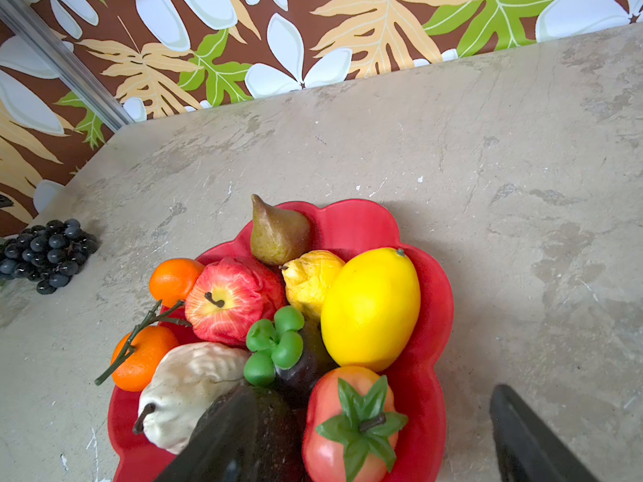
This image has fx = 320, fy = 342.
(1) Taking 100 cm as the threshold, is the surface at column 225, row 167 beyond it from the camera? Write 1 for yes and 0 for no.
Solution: 0
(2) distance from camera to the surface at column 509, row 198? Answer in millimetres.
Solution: About 274 mm from the camera.
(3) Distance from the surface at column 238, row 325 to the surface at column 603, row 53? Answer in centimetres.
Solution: ~47.5 cm
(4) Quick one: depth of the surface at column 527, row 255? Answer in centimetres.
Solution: Somewhere near 23.9 cm.
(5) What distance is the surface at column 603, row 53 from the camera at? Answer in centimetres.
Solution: About 32.2 cm.
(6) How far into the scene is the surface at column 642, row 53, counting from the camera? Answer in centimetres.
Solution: Estimated at 29.8 cm.
